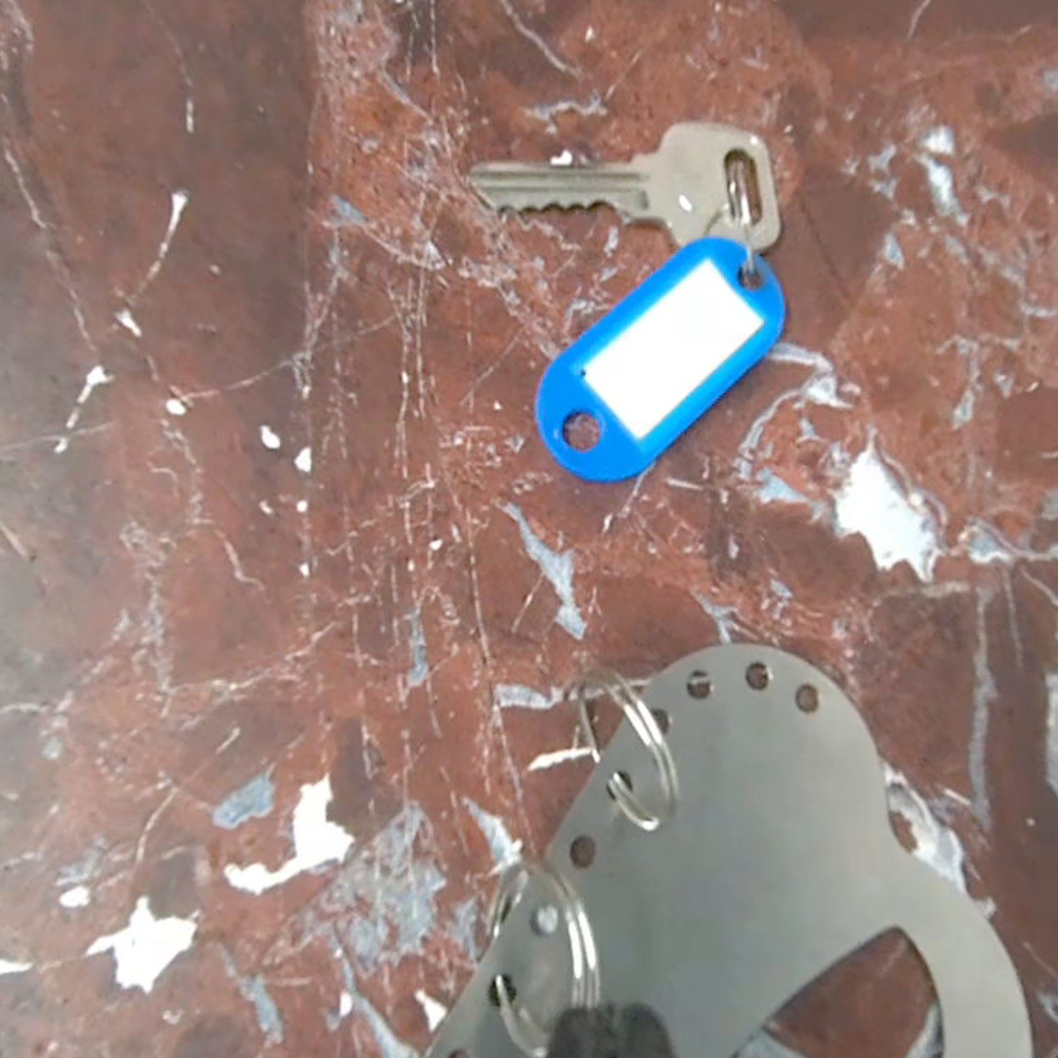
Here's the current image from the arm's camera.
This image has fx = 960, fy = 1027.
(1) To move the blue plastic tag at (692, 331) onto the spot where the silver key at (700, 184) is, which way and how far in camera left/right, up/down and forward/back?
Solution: Right by 2 mm; up by 26 mm; forward by 8 mm
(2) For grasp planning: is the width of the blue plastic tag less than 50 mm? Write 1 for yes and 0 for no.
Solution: 1
